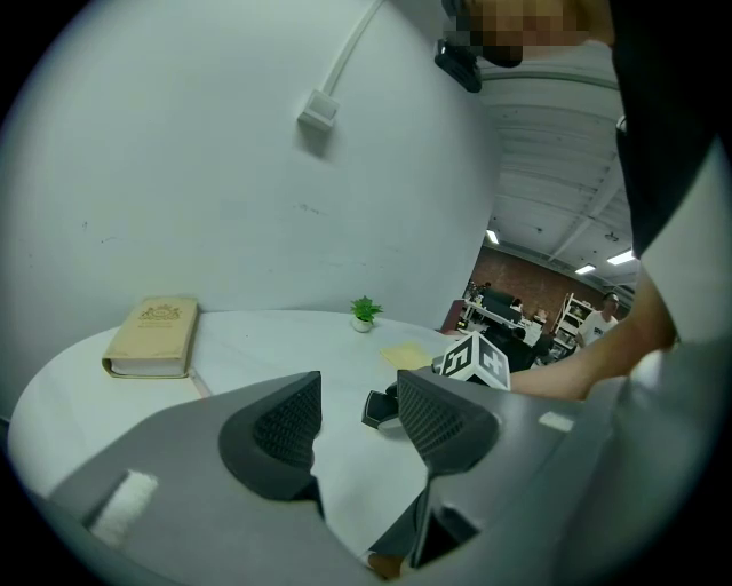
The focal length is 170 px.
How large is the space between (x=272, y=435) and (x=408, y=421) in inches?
2.90

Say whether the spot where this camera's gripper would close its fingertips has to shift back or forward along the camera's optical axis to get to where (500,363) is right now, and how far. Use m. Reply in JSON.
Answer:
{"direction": "forward", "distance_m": 0.064}

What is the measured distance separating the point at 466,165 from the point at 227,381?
57.67 inches

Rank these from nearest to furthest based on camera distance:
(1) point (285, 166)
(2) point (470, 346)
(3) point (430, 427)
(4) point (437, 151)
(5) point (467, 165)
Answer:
(3) point (430, 427)
(2) point (470, 346)
(1) point (285, 166)
(4) point (437, 151)
(5) point (467, 165)

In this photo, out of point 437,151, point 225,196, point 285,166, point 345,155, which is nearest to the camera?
point 225,196

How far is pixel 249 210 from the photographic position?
0.358m

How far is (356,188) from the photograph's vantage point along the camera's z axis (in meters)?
0.510

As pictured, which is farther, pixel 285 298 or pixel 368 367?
pixel 285 298

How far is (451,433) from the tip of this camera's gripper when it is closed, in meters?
0.063

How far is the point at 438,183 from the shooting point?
75.7 centimetres

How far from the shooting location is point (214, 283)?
36.6 centimetres

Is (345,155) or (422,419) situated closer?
(422,419)

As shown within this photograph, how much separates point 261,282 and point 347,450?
1.459ft

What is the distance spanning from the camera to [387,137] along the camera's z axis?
1.599 ft

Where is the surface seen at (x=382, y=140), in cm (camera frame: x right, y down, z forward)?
(7.1, -52.2, 48.3)

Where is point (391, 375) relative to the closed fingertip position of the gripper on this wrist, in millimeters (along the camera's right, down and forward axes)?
(62, 150, 274)

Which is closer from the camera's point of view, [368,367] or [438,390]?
[438,390]

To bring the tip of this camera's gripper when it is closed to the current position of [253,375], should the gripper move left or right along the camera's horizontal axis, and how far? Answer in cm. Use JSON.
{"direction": "left", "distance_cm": 21.0}

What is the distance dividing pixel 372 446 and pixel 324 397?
0.388 feet

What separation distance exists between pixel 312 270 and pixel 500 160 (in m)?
2.177

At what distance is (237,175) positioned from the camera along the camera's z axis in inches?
12.01

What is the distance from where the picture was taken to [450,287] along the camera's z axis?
4.489 feet

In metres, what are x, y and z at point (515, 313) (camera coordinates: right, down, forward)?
(2.672, 0.387, 2.423)

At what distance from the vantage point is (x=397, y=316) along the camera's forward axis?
982 mm

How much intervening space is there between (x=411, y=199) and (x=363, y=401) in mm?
749

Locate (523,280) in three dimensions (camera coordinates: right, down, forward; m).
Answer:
(4.676, -0.289, 3.938)

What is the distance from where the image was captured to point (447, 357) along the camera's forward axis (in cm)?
22.3
